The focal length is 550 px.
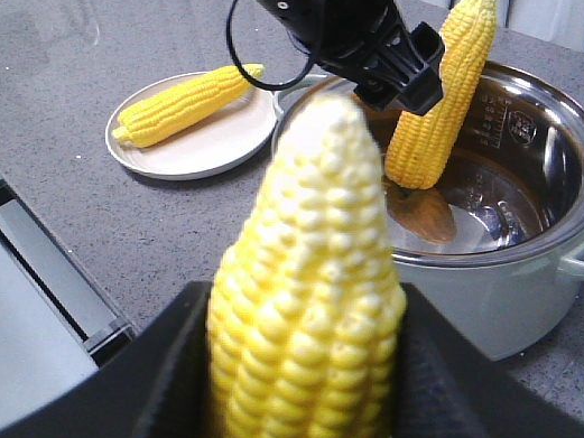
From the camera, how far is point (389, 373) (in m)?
0.099

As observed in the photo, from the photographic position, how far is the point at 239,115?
0.665 m

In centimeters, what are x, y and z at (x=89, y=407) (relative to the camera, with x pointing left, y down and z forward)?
(2.6, 2.4, 7.3)

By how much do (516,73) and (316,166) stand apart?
0.414 m

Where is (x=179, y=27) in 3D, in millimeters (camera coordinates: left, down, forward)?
(175, -300, 858)

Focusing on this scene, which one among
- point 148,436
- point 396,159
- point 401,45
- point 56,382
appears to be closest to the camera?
point 148,436

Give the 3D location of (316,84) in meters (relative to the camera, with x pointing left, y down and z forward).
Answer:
(-0.020, -0.112, 0.455)

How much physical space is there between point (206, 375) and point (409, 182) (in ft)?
1.293

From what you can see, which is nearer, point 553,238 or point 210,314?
point 210,314

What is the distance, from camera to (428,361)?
88 millimetres

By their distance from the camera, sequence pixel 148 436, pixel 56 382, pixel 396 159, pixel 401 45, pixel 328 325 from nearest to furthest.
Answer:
pixel 148 436 → pixel 328 325 → pixel 401 45 → pixel 396 159 → pixel 56 382

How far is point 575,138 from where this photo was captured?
392 millimetres

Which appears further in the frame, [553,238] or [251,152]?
[251,152]

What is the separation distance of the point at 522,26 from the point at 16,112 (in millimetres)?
680

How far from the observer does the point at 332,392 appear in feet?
0.302

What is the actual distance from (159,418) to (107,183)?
0.563 metres

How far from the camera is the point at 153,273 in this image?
1.654ft

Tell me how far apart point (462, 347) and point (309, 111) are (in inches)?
1.82

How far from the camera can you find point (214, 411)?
100 millimetres

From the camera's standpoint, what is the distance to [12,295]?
2.443 ft

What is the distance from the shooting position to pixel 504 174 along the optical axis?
18.66 inches

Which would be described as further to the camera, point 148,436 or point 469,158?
point 469,158

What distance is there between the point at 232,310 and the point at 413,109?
0.284 m
